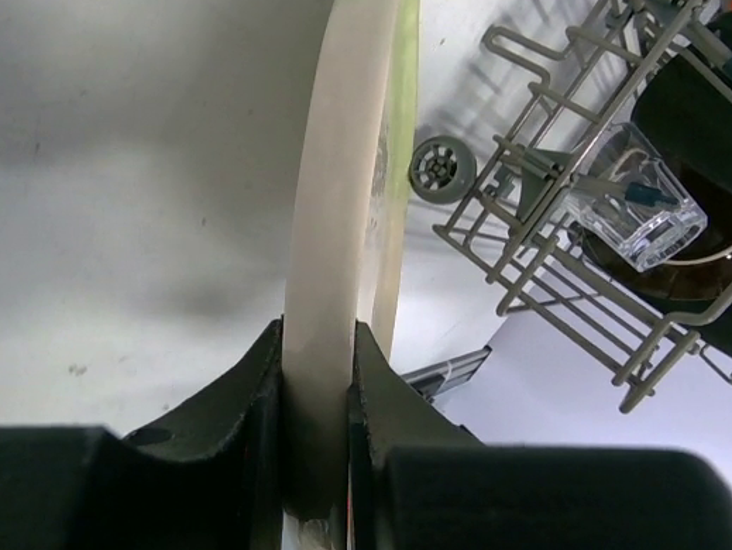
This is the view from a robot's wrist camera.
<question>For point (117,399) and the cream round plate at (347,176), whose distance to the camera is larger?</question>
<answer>Point (117,399) is the farther one.</answer>
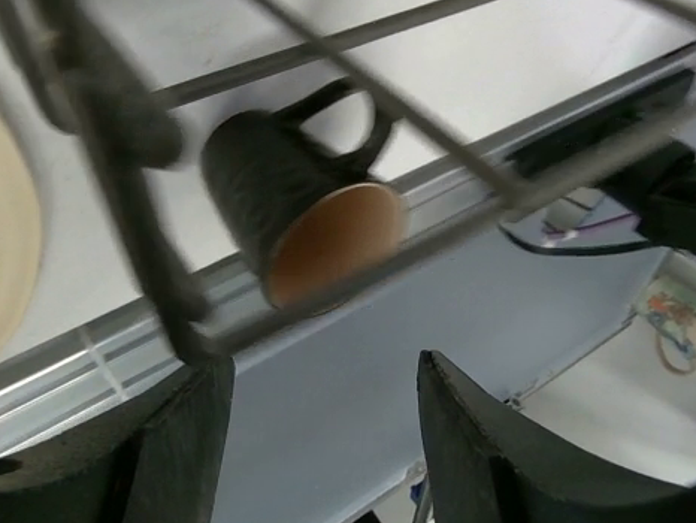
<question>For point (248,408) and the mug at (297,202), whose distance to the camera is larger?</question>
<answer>Point (248,408) is the farther one.</answer>
